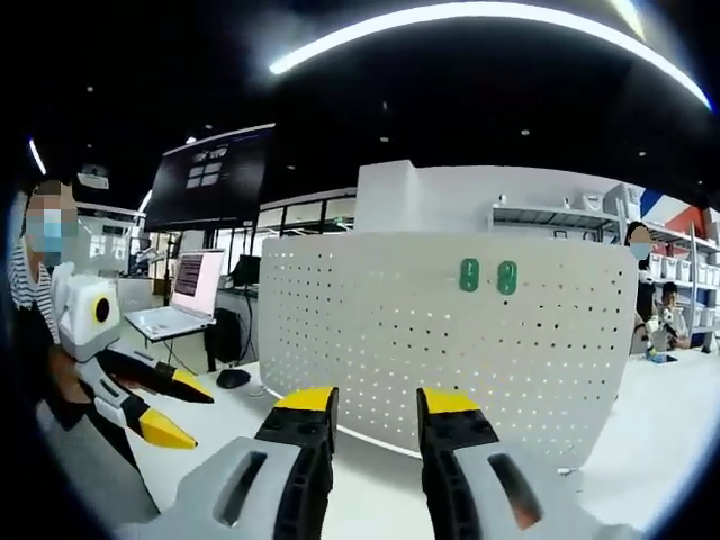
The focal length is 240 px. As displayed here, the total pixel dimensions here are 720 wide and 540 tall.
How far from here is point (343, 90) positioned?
6.175 feet

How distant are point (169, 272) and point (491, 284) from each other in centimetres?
465.4

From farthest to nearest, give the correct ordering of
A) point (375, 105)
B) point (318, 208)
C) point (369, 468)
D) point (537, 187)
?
point (318, 208) > point (537, 187) > point (375, 105) > point (369, 468)

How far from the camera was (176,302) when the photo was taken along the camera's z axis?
709 millimetres

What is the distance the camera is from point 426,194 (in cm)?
286.3

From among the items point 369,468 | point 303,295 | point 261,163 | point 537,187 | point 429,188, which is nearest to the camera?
point 369,468

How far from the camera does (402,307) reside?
1.123 ft

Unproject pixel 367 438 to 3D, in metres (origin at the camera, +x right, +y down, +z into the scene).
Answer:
(-0.008, 0.296, 0.362)

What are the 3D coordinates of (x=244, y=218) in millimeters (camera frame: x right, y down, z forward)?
(-361, -162, 598)

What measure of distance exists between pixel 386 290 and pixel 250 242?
5726 mm

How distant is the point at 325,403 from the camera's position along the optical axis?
3.26 inches

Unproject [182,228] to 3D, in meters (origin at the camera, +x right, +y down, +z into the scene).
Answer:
(-0.659, -0.163, 0.628)

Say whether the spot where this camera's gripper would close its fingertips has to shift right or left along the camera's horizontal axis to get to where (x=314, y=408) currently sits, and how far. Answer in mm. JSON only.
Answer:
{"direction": "left", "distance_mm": 32}

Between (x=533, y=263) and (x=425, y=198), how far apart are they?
9.242 ft

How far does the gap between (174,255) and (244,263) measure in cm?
177.3

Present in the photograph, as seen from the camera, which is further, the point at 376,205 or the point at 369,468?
the point at 376,205

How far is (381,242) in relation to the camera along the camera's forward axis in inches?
14.22

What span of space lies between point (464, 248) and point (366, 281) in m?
0.157

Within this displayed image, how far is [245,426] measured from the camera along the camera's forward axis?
336 mm

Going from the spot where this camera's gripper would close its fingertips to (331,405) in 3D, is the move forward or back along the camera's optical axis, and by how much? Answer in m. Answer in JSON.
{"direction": "back", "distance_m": 0.045}

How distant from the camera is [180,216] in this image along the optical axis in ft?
2.007

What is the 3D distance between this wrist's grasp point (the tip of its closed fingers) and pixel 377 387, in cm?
26.1

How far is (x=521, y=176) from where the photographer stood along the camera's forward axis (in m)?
2.304

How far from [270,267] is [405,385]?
36.6cm

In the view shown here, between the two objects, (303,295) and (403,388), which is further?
(303,295)

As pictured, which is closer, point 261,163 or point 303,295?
point 303,295

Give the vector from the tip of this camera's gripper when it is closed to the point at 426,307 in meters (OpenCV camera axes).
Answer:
(0.066, -0.011, 0.197)
